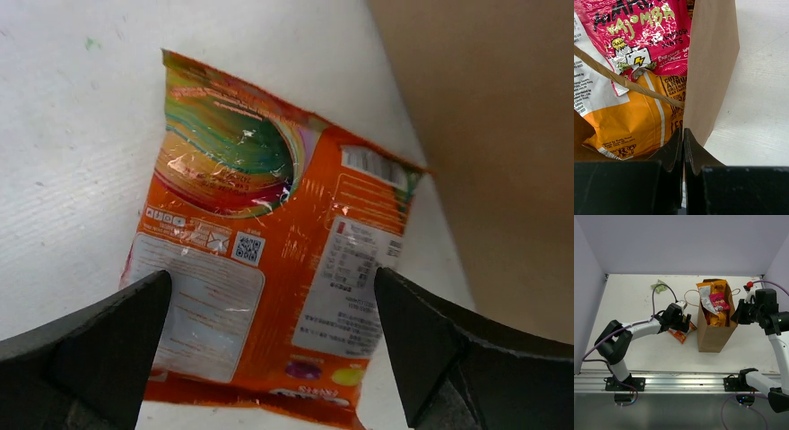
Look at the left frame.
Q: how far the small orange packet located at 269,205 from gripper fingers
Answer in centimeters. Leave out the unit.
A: 3.0
